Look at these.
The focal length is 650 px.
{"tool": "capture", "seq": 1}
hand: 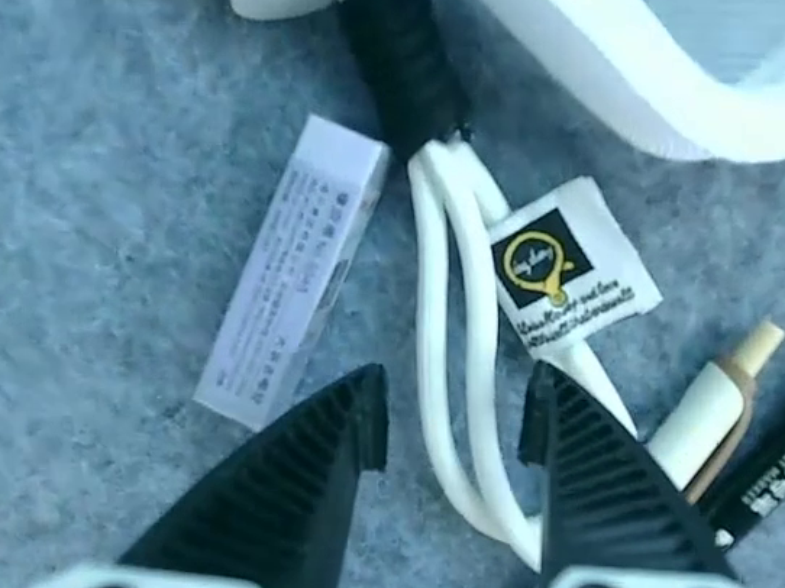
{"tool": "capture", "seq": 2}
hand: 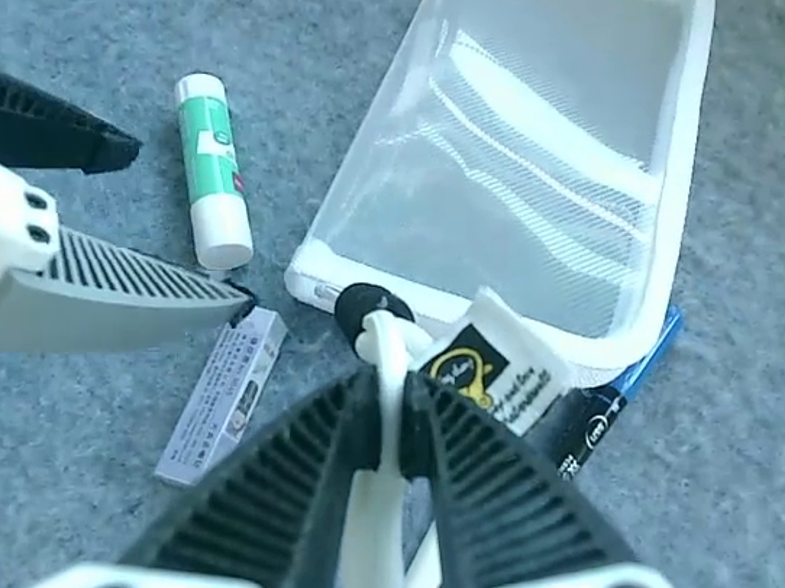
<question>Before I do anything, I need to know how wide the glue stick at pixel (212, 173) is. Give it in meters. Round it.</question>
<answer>approximately 0.02 metres</answer>
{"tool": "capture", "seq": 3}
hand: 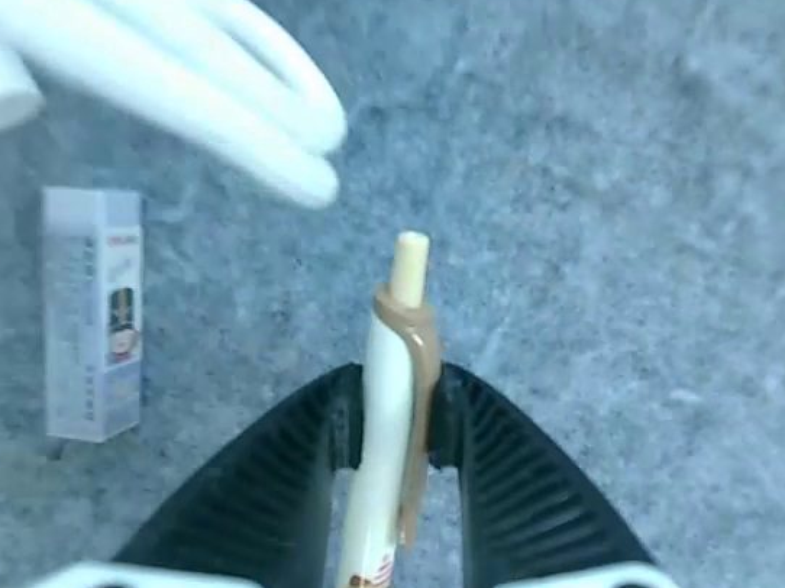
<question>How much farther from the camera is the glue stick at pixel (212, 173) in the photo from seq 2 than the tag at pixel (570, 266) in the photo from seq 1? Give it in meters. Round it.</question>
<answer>0.12 metres</answer>
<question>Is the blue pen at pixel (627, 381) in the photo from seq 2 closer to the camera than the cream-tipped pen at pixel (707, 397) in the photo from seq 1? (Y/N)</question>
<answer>N</answer>
